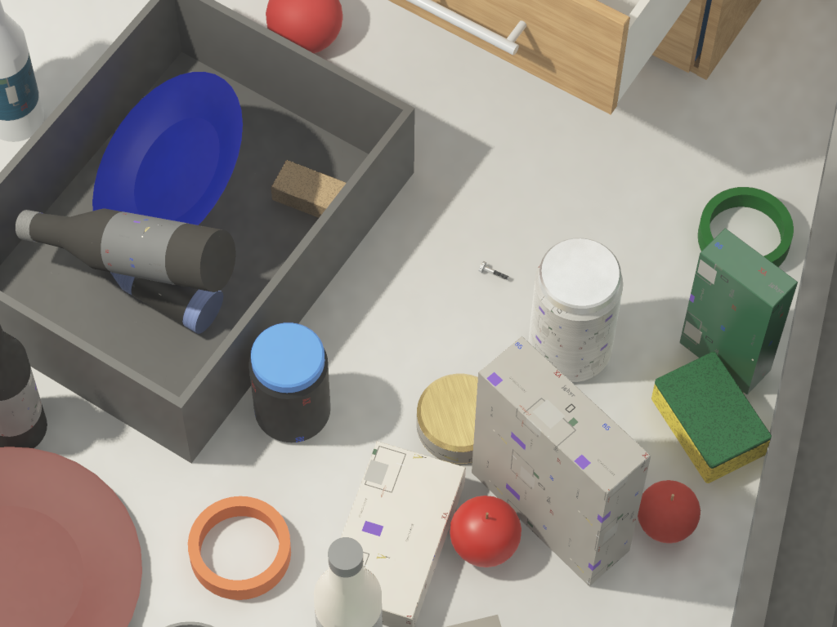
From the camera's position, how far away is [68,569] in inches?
85.15

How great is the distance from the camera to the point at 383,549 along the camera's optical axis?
7.016ft

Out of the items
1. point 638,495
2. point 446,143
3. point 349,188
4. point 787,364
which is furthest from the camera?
point 787,364

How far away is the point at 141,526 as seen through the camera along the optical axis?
2189 mm

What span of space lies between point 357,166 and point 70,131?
299 mm

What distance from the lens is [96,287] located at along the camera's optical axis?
7.588ft

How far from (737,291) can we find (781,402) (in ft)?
2.94

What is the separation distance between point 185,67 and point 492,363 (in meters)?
0.60

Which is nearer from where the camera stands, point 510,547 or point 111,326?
point 510,547

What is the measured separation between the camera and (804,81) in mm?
2446

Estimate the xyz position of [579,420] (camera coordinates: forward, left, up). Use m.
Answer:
(2.010, -0.142, -0.095)

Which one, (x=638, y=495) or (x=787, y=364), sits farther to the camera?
(x=787, y=364)

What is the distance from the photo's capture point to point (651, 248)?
2344 mm

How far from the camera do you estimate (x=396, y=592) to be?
6.947ft

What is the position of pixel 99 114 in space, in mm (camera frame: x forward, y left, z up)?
(2353, 329, 205)

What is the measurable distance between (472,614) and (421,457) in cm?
15.7

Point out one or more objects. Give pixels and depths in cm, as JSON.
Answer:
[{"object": "bottle", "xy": [138, 246], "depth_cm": 216.9}]

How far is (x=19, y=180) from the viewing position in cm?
226.7
